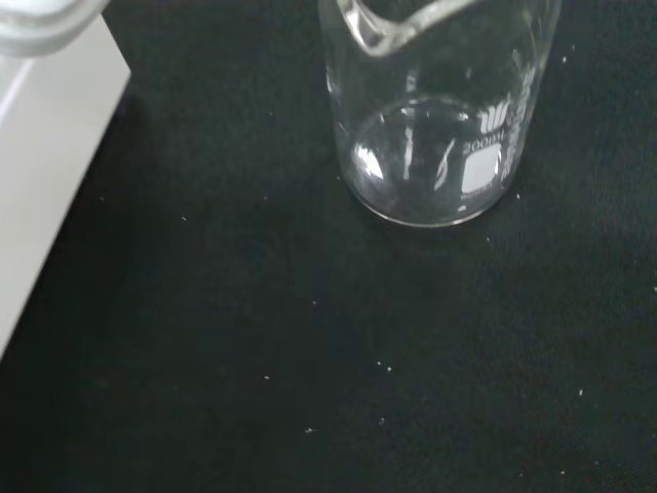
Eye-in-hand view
I'd like the distance from the camera to the point at (x=63, y=224). In inches, please. Leave out the unit.
Answer: 8.9
Camera-to-point at (x=485, y=261) range (inches)? Leave out the unit.
Answer: 8.2
which one closer to camera, the point at (x=513, y=16) or the point at (x=518, y=272)?
Answer: point at (x=513, y=16)
Depth of the point at (x=416, y=204) from the viewer (inches)? Leave out the unit.
Answer: 8.1
Work out how far the point at (x=240, y=247) is from the camera's viewpoint. In inches, please. Leave out the unit.
Answer: 8.6
Quick one: depth of the point at (x=505, y=336) (inches)? Leave out the unit.
Answer: 7.7
Straight-line distance, the point at (x=518, y=272) to the point at (x=416, y=204) (inches)? Leave out the unit.
Answer: 1.6
